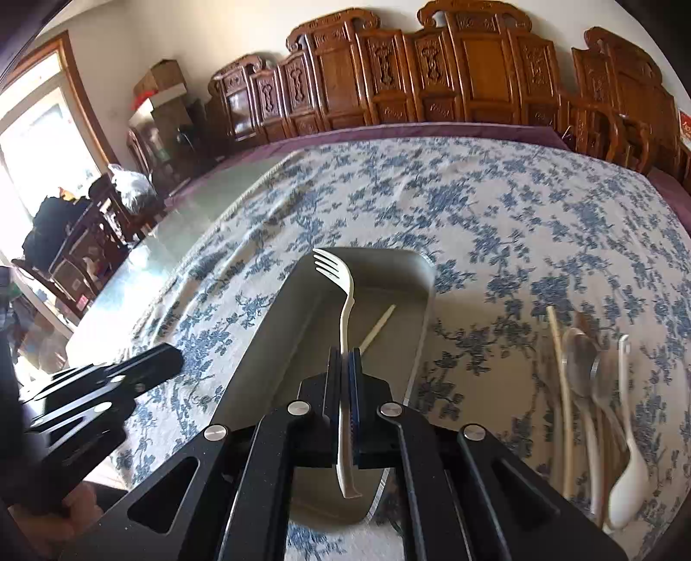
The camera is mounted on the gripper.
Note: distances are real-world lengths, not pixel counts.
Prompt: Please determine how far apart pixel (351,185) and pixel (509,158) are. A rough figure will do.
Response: 32 cm.

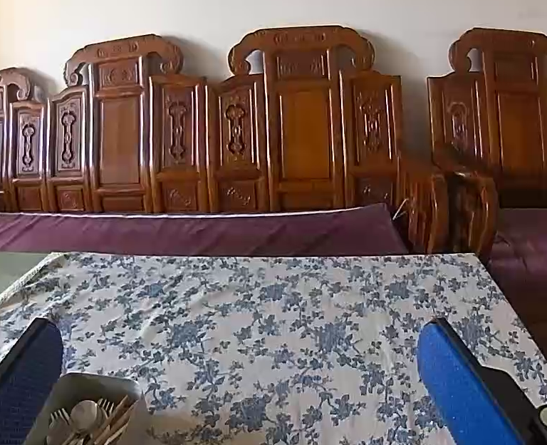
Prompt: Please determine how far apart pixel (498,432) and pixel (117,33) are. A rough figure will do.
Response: 182 cm.

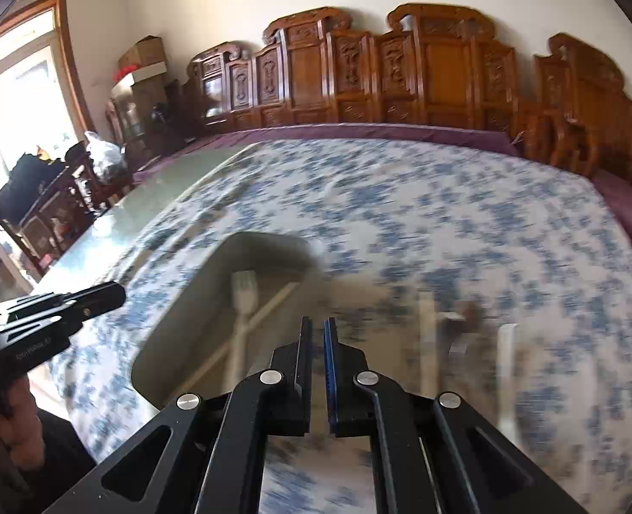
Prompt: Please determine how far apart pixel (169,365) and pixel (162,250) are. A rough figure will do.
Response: 25 cm.

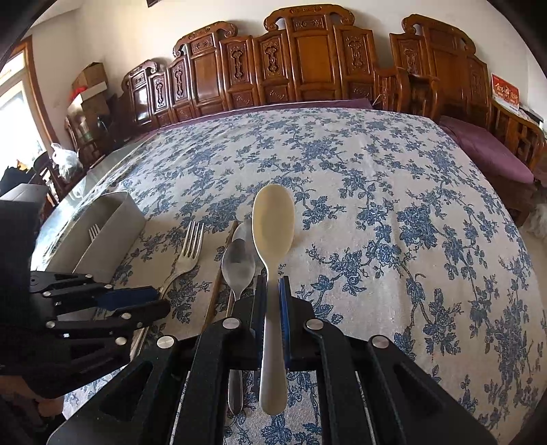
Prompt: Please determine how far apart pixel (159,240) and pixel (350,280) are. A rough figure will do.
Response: 23 cm.

